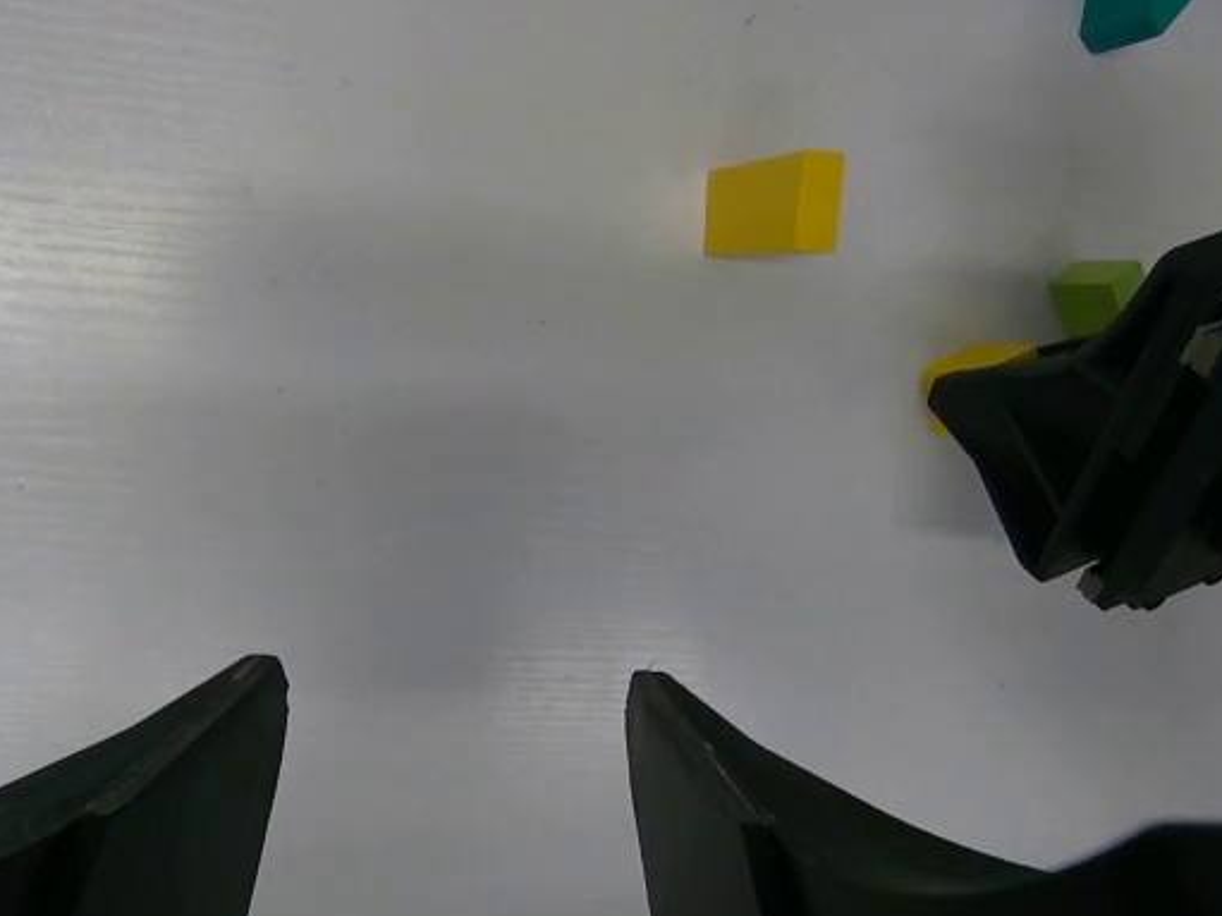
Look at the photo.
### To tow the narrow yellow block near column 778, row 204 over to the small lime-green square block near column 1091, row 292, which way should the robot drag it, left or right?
right

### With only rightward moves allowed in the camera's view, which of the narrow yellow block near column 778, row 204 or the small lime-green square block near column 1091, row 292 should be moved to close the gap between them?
the narrow yellow block

